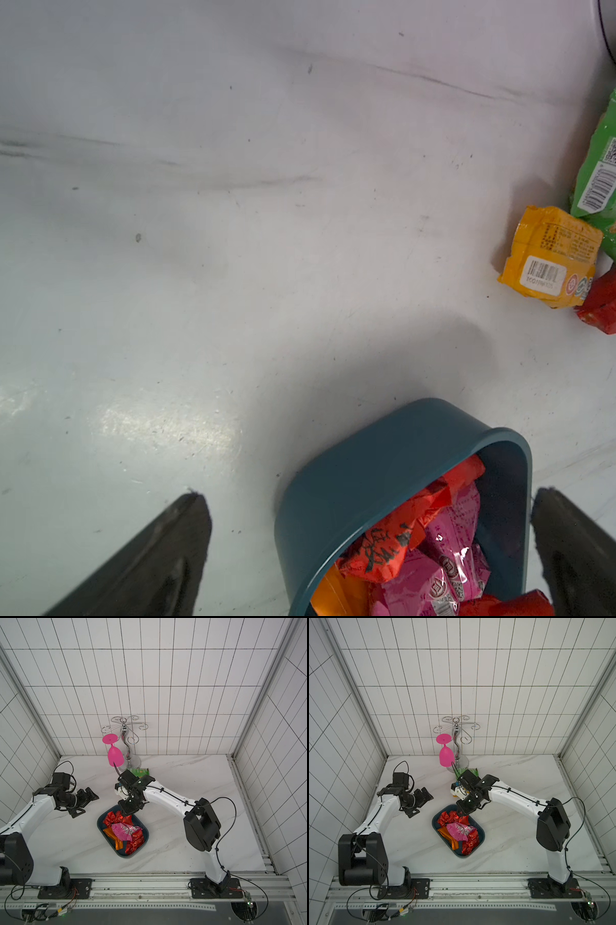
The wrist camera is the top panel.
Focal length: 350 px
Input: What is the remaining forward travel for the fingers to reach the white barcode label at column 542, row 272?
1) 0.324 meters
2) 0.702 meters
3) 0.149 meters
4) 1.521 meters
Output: 3) 0.149 meters
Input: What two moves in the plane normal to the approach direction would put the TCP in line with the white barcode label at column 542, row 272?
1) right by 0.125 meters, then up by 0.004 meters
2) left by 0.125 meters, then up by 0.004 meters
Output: 1) right by 0.125 meters, then up by 0.004 meters
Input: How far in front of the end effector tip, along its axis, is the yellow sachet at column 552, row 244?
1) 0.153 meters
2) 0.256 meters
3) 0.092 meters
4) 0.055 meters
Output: 1) 0.153 meters
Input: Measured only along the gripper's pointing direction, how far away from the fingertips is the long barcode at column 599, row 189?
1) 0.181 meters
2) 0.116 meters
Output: 1) 0.181 meters
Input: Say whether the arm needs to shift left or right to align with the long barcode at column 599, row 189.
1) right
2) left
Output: 1) right
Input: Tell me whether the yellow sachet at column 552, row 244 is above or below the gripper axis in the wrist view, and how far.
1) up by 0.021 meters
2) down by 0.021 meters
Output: 1) up by 0.021 meters
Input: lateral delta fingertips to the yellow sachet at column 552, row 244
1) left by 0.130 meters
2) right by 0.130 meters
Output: 2) right by 0.130 meters
